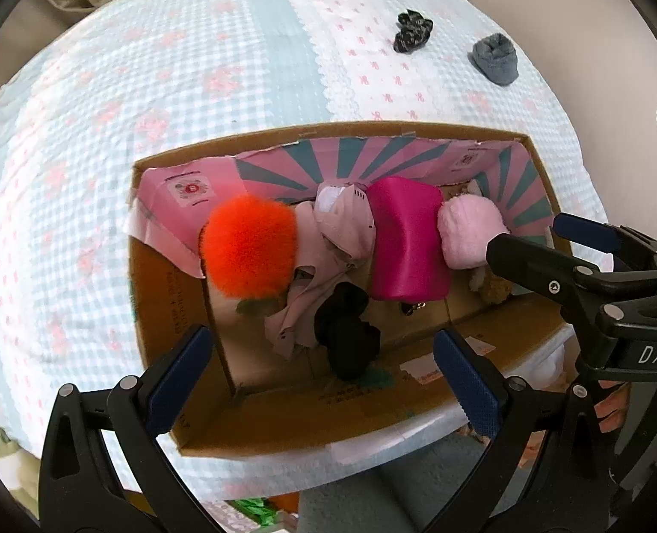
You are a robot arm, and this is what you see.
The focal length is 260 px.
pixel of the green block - Can't see any green block.
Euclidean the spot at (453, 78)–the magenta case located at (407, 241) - 30.2 centimeters.
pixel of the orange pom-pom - (249, 244)
